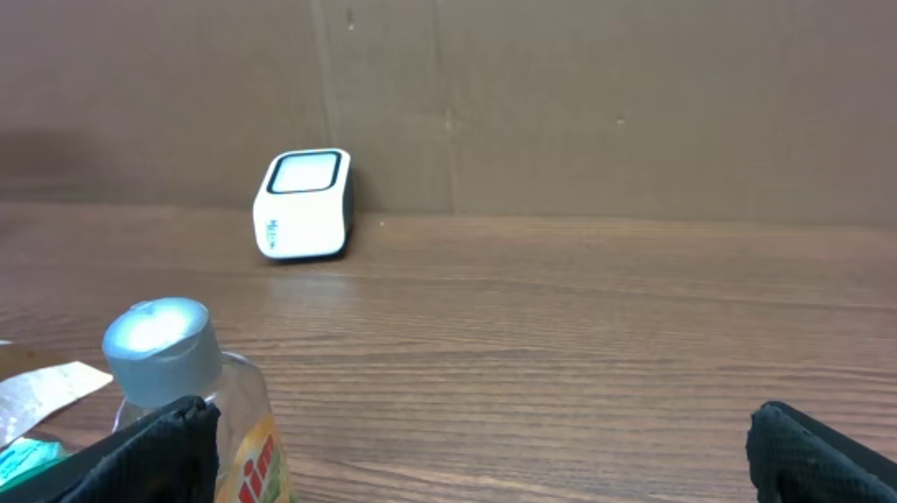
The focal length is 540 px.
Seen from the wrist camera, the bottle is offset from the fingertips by 10.3 cm to the left.
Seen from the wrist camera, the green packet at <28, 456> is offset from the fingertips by 27.3 cm to the left.
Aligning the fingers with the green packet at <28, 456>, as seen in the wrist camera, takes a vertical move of 17.7 cm down.
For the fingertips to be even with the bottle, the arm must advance 6.2 cm.
